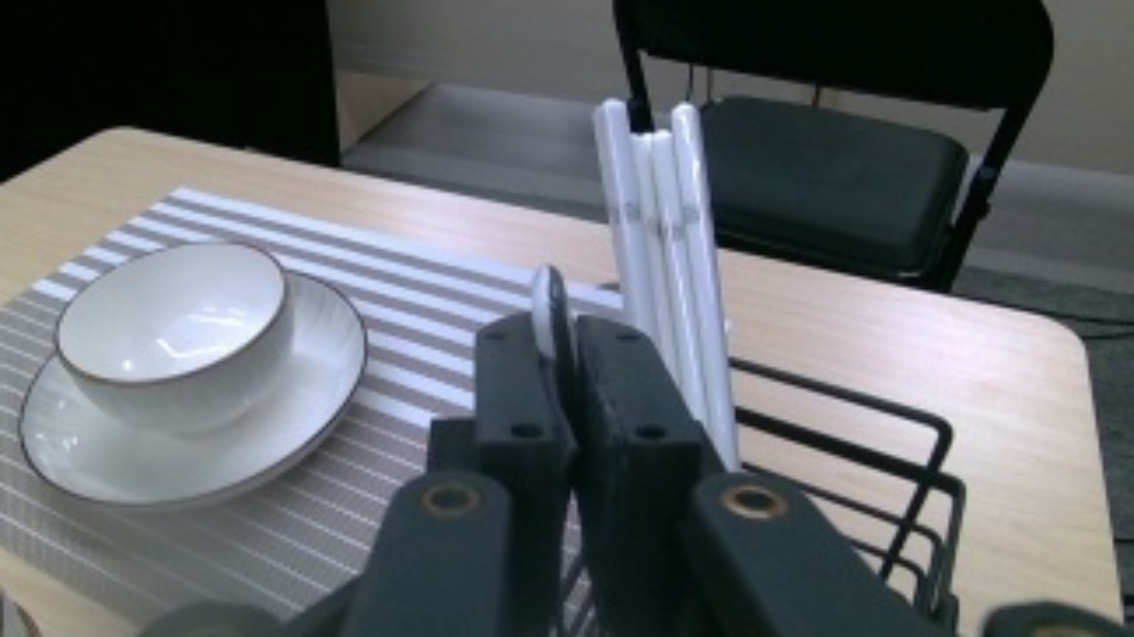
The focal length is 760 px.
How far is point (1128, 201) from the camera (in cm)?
146.4
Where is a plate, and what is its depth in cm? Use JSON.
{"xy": [117, 463], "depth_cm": 38.9}
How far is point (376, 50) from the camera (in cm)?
186.4
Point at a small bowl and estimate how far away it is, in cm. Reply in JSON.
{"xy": [176, 327], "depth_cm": 42.0}
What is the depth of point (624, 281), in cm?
21.7
